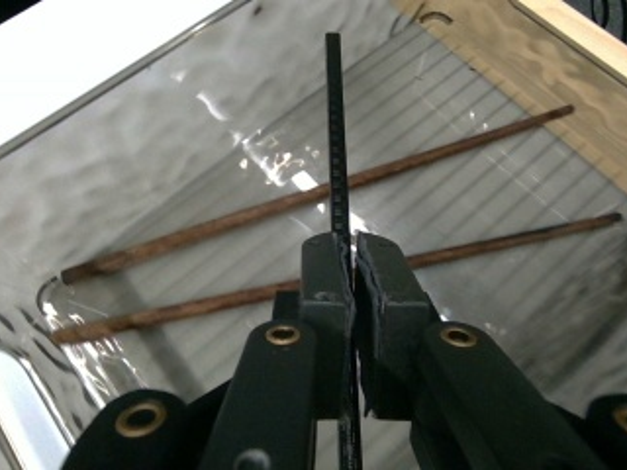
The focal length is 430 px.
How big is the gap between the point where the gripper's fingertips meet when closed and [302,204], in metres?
0.090

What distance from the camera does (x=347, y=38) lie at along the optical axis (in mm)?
207

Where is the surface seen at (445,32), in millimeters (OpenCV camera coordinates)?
(72, -111, 234)

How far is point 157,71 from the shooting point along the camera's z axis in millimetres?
147

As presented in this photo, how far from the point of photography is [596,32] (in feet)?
0.603

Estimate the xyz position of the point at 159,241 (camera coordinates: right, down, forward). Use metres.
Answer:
(-0.068, 0.003, 0.187)

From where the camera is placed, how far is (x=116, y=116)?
0.492 ft

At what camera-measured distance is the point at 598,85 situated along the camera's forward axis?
0.195 metres

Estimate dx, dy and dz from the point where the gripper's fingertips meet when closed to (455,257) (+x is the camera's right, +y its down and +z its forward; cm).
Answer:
(5.7, 0.3, 7.7)

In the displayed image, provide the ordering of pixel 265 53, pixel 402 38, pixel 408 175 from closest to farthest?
1. pixel 265 53
2. pixel 408 175
3. pixel 402 38

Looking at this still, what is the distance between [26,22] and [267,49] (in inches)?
6.83

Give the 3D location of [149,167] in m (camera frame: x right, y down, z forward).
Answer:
(-0.070, -0.029, 0.180)

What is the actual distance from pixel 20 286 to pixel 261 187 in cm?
11.1

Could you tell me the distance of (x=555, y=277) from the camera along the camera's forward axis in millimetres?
186

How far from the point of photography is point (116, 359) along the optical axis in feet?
0.587

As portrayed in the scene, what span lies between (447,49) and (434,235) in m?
0.107

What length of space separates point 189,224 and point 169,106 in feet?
0.186

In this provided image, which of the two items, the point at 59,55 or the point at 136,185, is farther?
the point at 59,55

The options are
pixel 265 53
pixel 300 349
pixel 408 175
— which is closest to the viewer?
pixel 300 349

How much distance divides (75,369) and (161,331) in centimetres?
3.9

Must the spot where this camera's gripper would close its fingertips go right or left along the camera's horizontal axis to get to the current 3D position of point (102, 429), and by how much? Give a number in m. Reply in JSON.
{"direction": "left", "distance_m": 0.033}

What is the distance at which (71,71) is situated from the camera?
233 millimetres

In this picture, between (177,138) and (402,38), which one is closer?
(177,138)

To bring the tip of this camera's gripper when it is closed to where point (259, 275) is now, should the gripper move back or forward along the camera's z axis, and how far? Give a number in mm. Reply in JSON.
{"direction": "forward", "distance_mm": 77}

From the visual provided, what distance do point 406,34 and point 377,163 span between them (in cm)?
8.3

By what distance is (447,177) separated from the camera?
0.203 m
